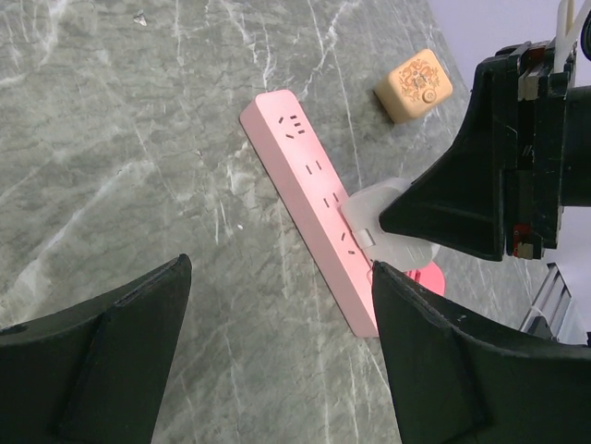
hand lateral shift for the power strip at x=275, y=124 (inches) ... left 0.4
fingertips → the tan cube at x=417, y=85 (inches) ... 12.2
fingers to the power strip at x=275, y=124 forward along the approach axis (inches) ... 5.5
